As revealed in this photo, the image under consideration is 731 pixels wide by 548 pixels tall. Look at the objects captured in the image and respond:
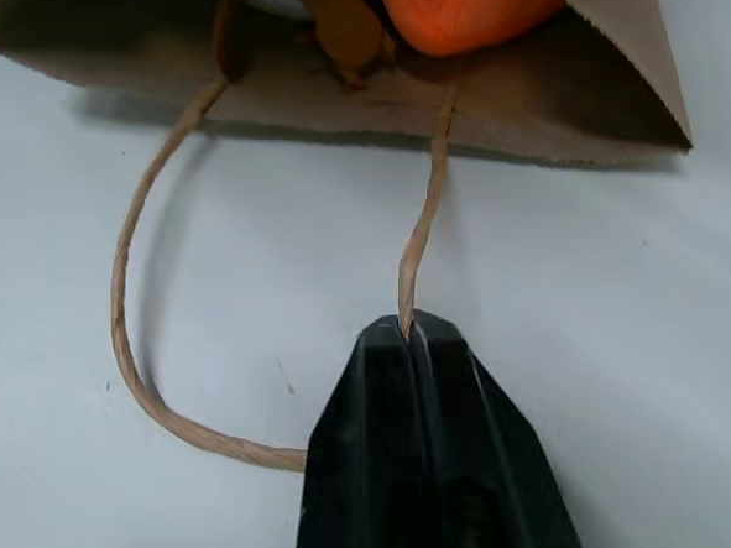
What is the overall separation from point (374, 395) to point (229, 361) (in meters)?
0.045

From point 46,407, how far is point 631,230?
13.6 cm

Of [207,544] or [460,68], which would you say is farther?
[460,68]

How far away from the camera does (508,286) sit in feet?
0.360

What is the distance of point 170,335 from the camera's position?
106mm

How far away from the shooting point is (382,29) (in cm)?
13.4

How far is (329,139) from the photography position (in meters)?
0.133

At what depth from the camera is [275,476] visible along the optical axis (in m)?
0.090

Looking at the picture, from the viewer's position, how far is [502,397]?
7.1 centimetres

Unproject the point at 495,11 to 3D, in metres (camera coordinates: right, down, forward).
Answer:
(0.031, -0.063, 0.117)

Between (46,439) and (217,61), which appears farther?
(217,61)

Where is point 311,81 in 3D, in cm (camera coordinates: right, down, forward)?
(-1.5, -5.5, 13.8)

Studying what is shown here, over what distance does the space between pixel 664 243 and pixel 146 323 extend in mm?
120

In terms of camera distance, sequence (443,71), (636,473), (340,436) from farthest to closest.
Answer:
(443,71) → (636,473) → (340,436)

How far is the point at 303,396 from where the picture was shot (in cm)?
9.7

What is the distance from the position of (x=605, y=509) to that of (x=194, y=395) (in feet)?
0.266

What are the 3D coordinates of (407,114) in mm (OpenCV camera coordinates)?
(11, -42, 130)

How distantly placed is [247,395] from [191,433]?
1.3 cm

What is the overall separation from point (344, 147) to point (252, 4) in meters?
0.055

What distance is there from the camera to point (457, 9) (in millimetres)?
117

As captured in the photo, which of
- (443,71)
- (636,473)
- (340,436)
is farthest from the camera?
(443,71)

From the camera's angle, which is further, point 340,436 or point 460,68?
point 460,68

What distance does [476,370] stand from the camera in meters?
0.075
